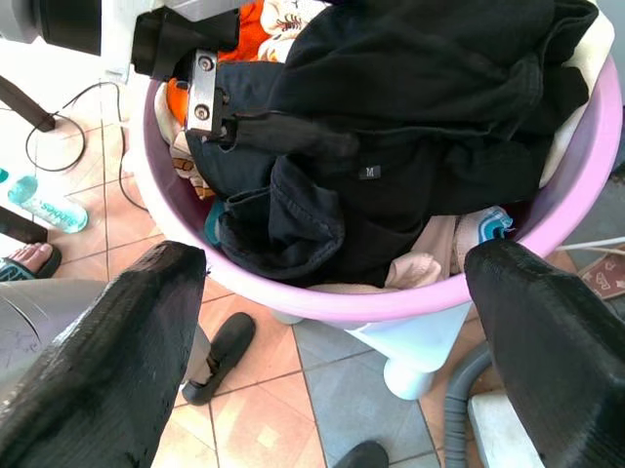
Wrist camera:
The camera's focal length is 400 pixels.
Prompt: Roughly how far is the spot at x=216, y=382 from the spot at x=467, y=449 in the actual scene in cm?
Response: 48.2 cm

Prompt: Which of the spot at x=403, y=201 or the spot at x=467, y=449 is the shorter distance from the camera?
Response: The spot at x=403, y=201

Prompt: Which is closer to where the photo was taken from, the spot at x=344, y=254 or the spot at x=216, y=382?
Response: The spot at x=344, y=254

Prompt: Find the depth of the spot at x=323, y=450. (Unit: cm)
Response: 73.2 cm

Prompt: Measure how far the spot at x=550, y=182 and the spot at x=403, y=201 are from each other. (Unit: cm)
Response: 11.1 cm

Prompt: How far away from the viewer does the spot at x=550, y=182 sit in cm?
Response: 25.8 cm

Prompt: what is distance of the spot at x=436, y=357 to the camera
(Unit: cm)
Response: 48.8 cm

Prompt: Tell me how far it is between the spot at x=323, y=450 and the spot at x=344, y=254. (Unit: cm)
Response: 64.2 cm

